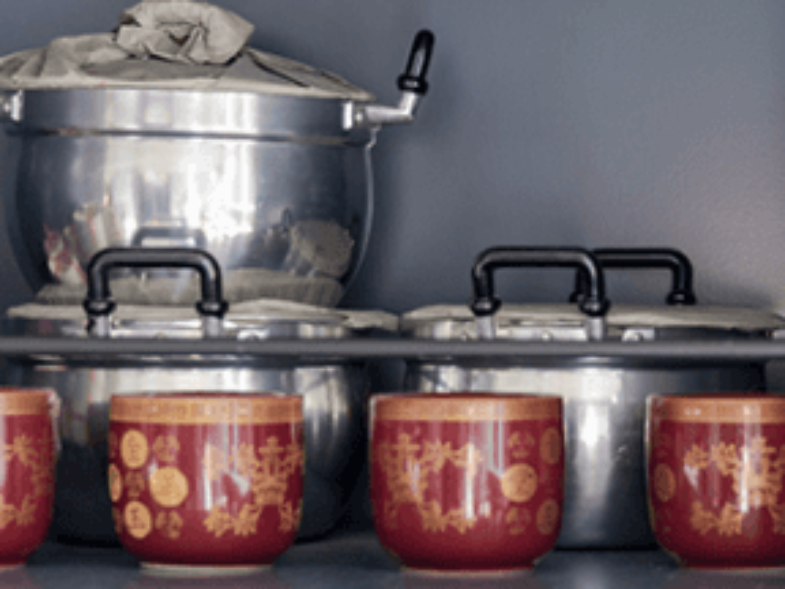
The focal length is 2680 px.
Is the small steel saucepan at (592, 374) more than 0.25 ft wide, edge to edge? (yes/no)
Answer:
yes
The saucepan lid at (587, 304) is how far from the camera? A rough figure will do.
Answer:
Roughly 4 ft from the viewpoint.
Quick one: depth of the stainless steel pot at (189, 173)? A rough figure will do.
Answer:
Somewhere near 4 ft.
